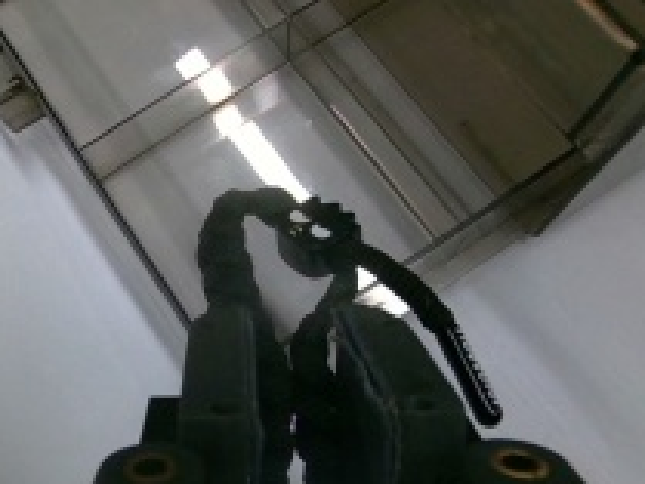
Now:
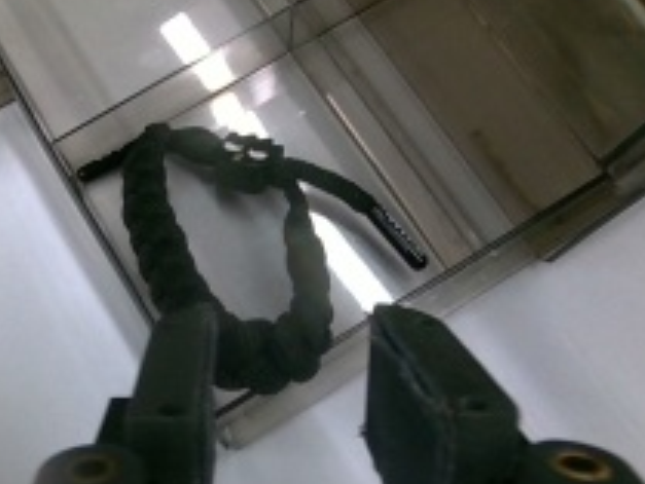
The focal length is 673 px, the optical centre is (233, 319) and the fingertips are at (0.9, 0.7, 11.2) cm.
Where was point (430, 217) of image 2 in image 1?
[428, 205]
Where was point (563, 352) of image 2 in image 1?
[553, 319]
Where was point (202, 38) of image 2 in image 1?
[207, 52]
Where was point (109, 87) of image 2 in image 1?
[127, 100]
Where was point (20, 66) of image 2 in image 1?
[48, 85]
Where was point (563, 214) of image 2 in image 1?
[540, 189]
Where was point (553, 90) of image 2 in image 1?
[527, 79]
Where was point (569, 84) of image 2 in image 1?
[542, 74]
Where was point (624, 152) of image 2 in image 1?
[586, 124]
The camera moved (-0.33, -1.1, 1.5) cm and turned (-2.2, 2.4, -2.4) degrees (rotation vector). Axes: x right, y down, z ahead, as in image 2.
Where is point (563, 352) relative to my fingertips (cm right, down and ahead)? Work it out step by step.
In image 1: (553, 319)
Lens distortion: small
Without the rotation = (553, 319) rotated by (2.2, -2.4, 2.4) degrees = (519, 306)
Shift in y = 306 - 352 = -46 px
Pixels from centre = 306 - 319 = -13 px
Depth = (focal length * move down - pixels from centre * move ahead) / shift = (673 * (-1.1) - (-13) * 1.5) / (-46) = (-740.3 - (-19.5)) / (-46) = -720.8 / (-46) = 15.7 cm
Right of the camera = (x - centre x) * depth / focal length = (563 - 233) * 15.7 / 673 = 7.7 cm
Down from the camera = (y - centre y) * depth / focal length = (352 - 319) * 15.7 / 673 = 0.8 cm
Offset = (right, down, depth) - fingertips = (7.7, 0.8, 15.7) - (0.9, 0.7, 11.2) = (6.8, 0.1, 4.5) cm
Between the fingers? no
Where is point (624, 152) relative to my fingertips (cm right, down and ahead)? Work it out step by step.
In image 1: (586, 124)
Lens distortion: small
Without the rotation = (586, 124) rotated by (2.2, -2.4, 2.4) degrees = (563, 114)
Shift in x = 563 - 624 = -61 px
Pixels from centre = 563 - 233 = 330 px
Depth = (focal length * move right - pixels from centre * move ahead) / shift = (673 * (-0.33) - 330 * 1.5) / (-61) = (-222.09 - 495) / (-61) = -717.09 / (-61) = 11.8 cm
Right of the camera = (x - centre x) * depth / focal length = (624 - 233) * 11.8 / 673 = 6.9 cm
Down from the camera = (y - centre y) * depth / focal length = (152 - 319) * 11.8 / 673 = -2.9 cm
Offset = (right, down, depth) - fingertips = (6.9, -2.9, 11.8) - (0.9, 0.7, 11.2) = (6.0, -3.6, 0.6) cm
Between the fingers? no
